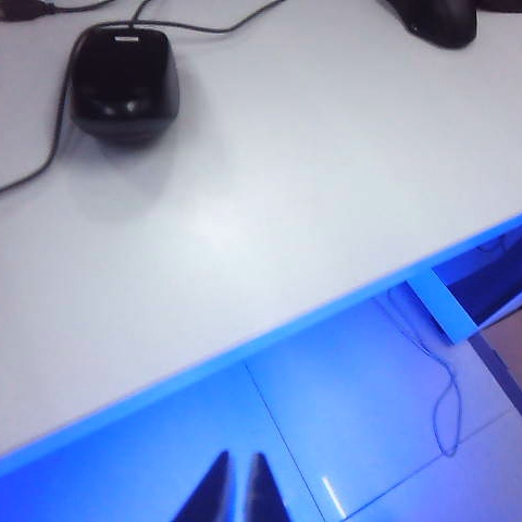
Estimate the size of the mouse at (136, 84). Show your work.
Real span ≈ 6.1 cm
Endpoints: (70, 84), (178, 84)
Span in pixels = 178 - 70 = 108 px
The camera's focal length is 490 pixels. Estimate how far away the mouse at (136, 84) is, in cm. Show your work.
Depth = focal length × real span / span in pixels = 490 × 6.1 / 108 = 27.7 cm
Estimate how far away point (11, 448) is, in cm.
20.2
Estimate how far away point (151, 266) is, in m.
0.26
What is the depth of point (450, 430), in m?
1.04
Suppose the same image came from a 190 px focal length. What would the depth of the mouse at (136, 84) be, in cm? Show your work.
Depth = focal length × real span / span in pixels = 190 × 6.1 / 108 = 10.7 cm
